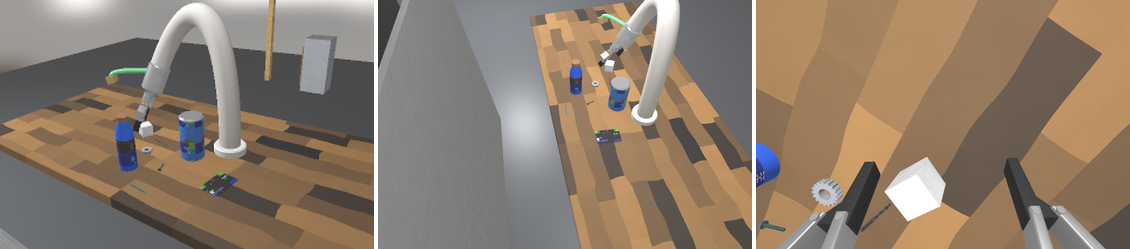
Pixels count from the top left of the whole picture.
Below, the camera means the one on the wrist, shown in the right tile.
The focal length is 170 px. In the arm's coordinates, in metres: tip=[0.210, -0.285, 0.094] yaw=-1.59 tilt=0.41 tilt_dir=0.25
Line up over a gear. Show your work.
Gear: at (824, 195)
Where the gripper would land: (945, 155)
Error right in the picture ~ -0.141 m
Error up in the picture ~ -0.051 m
Picture right, in the arm's axes = (cos(yaw), sin(yaw)) = (cos(-1.59), sin(-1.59)) = (-0.019, -1.000)
Picture up, in the arm's axes = (-sin(yaw), cos(yaw)) = (1.000, -0.019)
Move = error right * picture right + error up * picture up = -0.141 * (-0.019, -1.000) + (-0.051) * (1.000, -0.019) = (-0.048, 0.142) m
Goal = tip + move = (0.210, -0.285) + (-0.048, 0.142) = (0.162, -0.143) m
Length of the move = sqrt((-0.048)**2 + 0.142**2) = 0.150 m
Lined up before moving (within 0.02 m)? 0.150 >= 0.02, so no
